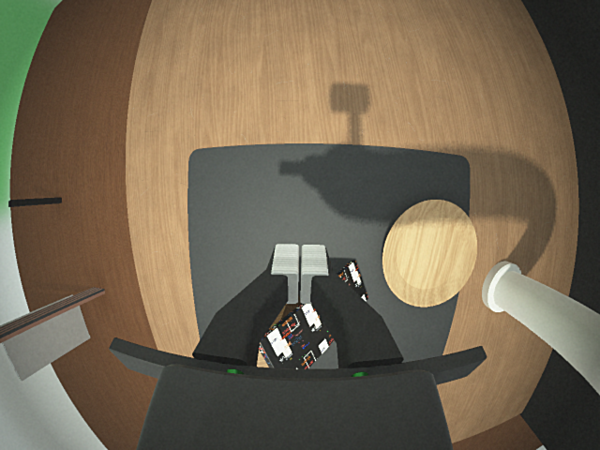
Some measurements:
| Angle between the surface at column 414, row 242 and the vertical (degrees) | 90 |
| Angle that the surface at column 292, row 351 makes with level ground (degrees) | 55 |
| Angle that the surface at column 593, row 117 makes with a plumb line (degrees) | 0 |
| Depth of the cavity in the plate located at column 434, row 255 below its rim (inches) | 0.5 |
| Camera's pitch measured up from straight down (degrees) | 8 |
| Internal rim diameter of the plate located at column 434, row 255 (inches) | 6.2 |
